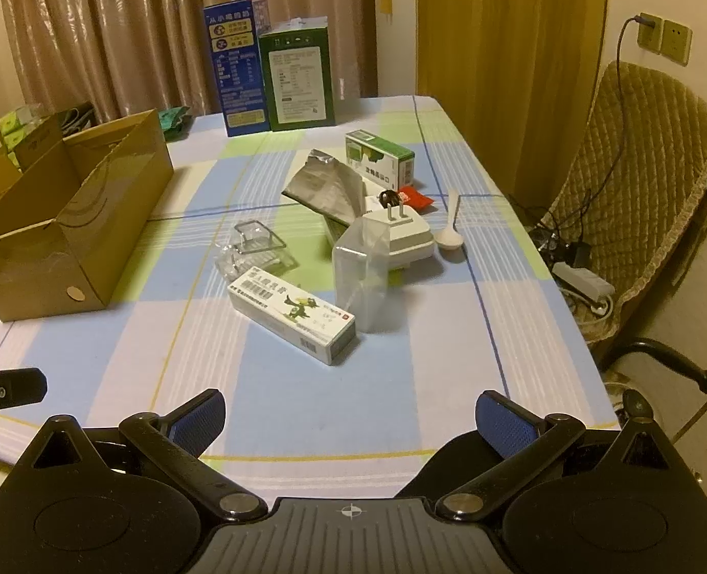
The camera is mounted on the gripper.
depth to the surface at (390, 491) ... 0.242 m
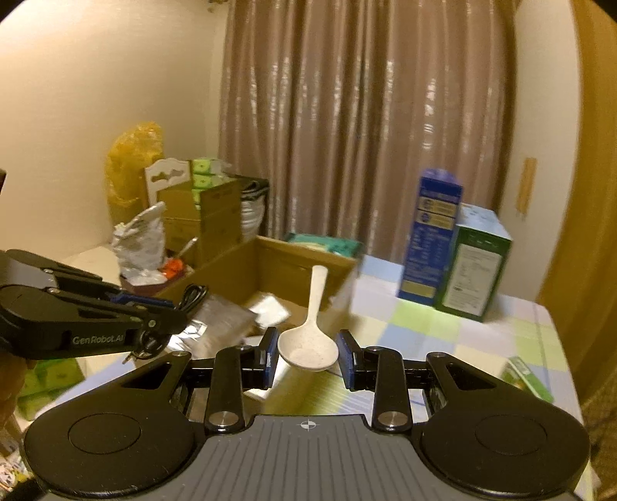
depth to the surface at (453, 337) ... 0.520 m
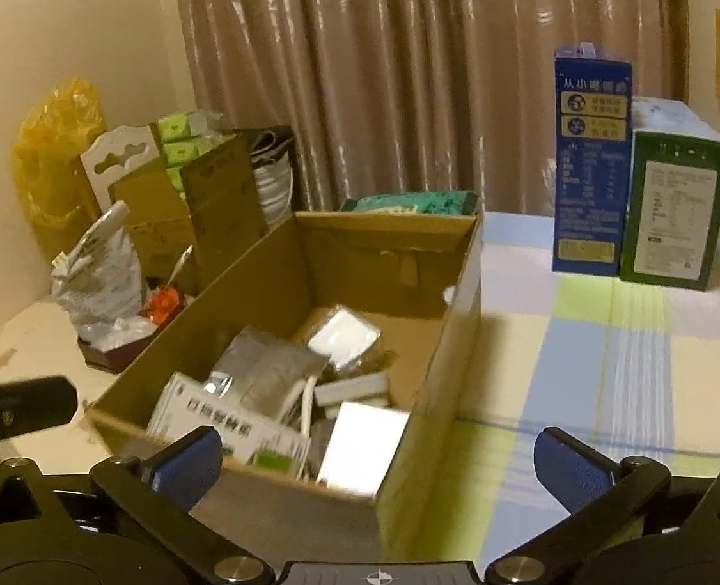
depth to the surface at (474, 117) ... 1.464 m
